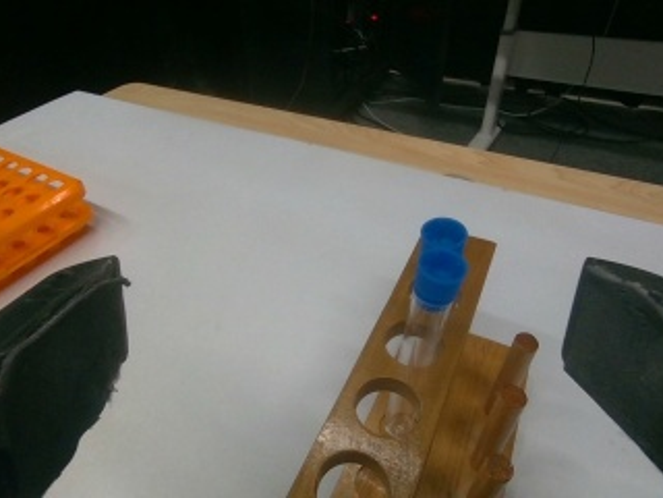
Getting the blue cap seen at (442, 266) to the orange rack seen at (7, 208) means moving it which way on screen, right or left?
left

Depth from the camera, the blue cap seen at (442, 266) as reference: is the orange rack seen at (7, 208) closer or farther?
farther

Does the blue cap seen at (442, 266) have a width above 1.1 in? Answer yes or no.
No.

